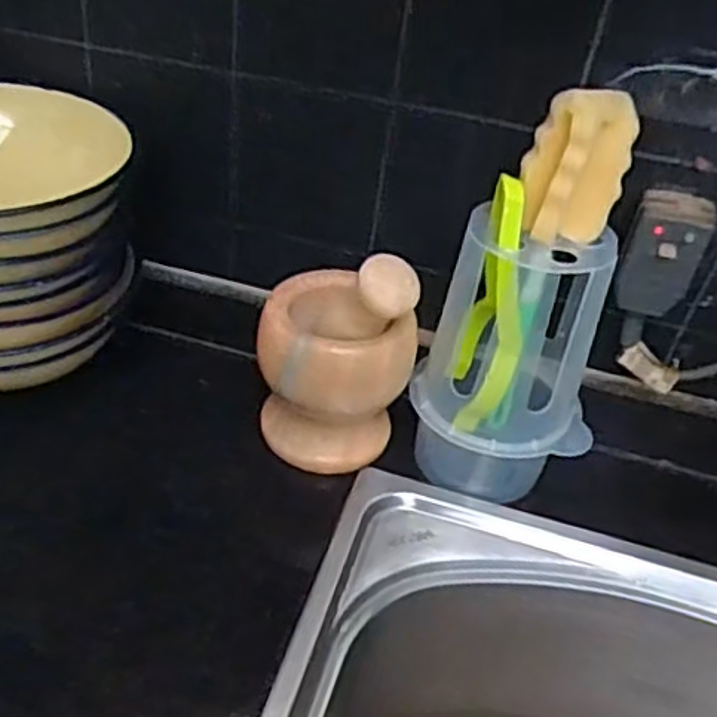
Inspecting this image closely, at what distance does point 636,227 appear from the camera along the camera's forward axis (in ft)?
1.679

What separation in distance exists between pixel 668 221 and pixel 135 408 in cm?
35.7

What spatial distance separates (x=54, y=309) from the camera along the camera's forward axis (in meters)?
0.518

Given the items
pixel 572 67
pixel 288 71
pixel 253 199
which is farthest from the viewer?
pixel 253 199

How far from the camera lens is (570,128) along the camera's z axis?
45.5cm

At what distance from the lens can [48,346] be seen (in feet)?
1.738

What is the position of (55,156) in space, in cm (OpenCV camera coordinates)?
(-20.0, -13.3, 53.8)

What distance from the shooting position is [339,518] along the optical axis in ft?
1.761

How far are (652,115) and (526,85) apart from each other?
0.074 m

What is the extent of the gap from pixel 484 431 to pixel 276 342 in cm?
15.3

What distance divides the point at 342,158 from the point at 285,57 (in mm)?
75

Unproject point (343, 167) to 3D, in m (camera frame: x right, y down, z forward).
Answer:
(-0.011, -0.131, 0.580)

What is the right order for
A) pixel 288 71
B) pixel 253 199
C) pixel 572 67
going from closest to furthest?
1. pixel 572 67
2. pixel 288 71
3. pixel 253 199

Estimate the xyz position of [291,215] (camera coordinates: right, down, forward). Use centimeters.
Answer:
(-5.0, -10.4, 61.1)

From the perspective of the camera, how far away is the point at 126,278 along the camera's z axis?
0.569m

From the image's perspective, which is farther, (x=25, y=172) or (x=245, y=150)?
(x=245, y=150)

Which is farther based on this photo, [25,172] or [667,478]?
[667,478]

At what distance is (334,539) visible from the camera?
0.520m

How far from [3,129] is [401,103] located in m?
0.264

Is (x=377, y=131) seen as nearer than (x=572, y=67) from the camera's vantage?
No

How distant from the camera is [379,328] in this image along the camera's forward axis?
52.5 cm

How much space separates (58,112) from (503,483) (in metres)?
0.400

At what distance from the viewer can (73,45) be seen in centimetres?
58.7
